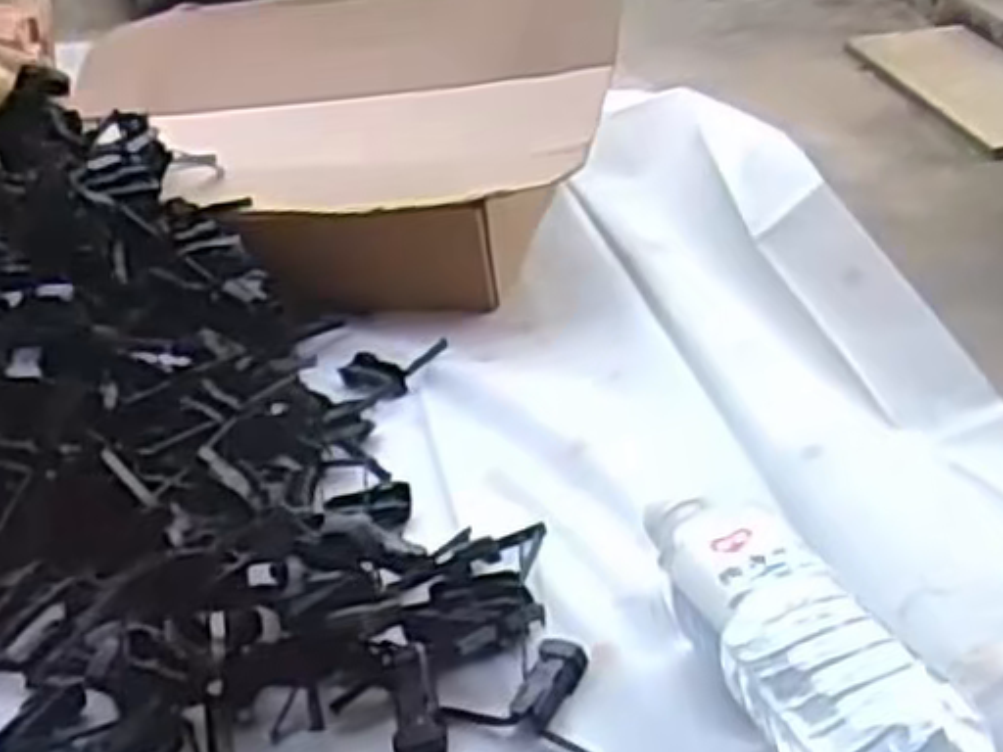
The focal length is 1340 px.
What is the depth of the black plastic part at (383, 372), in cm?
85.0
